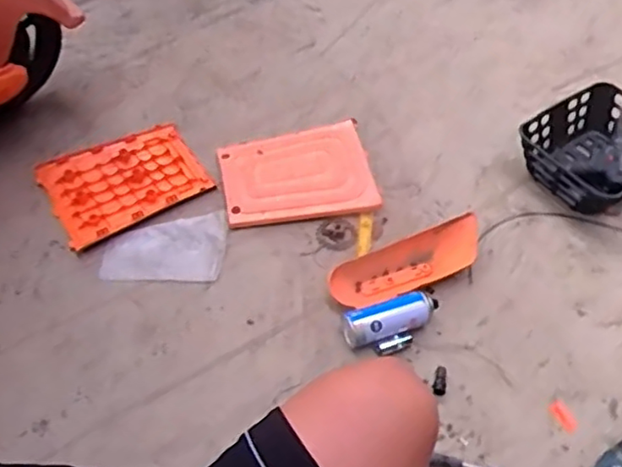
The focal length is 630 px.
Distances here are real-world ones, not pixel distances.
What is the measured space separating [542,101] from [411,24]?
486 mm

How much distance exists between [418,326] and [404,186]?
16.00 inches

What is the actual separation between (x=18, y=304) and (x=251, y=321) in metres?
0.444

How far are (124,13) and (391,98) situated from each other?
2.542 ft

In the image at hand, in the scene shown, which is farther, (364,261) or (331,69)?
(331,69)

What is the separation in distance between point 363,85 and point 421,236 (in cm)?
55.8

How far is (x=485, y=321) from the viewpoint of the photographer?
126.6 cm

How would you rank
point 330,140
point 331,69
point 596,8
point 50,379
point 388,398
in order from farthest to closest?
point 596,8 > point 331,69 > point 330,140 > point 50,379 > point 388,398

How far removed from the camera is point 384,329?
1182 millimetres

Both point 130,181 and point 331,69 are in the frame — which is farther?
point 331,69

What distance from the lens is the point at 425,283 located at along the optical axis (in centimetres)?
130.5

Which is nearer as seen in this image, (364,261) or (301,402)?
(301,402)

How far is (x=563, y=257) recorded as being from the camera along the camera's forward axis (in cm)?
138.2

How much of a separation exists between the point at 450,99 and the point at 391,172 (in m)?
0.302

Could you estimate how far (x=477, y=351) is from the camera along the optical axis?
1.223m

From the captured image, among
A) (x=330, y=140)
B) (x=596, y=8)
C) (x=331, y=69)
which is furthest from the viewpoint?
(x=596, y=8)

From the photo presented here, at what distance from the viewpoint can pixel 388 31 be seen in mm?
1875

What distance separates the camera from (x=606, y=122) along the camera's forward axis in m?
1.618

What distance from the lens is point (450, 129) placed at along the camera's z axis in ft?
5.187

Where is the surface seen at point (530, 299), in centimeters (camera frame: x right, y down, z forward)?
(45.5, 13.6, 130.7)

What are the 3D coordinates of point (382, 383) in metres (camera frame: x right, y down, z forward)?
(0.066, 0.140, 0.586)

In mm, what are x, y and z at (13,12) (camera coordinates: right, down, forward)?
(-575, -428, 1219)

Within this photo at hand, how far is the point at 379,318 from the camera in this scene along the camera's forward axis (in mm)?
1180
